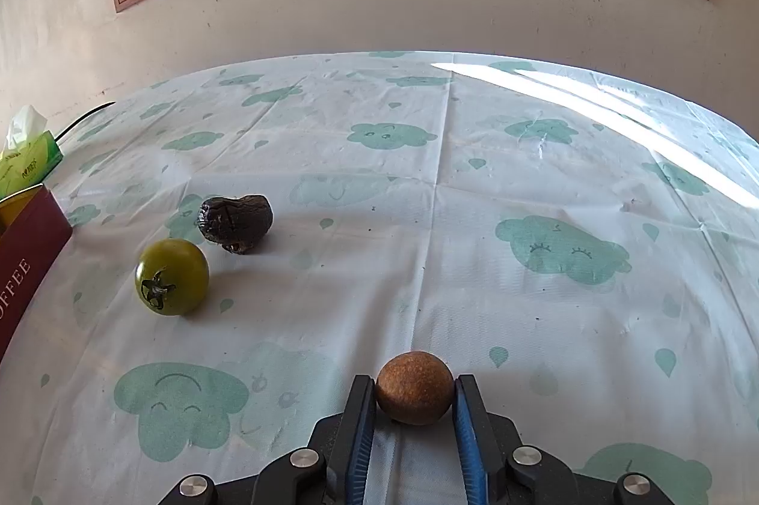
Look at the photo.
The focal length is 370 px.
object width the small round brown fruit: 0.024 m
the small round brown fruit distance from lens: 0.105 m
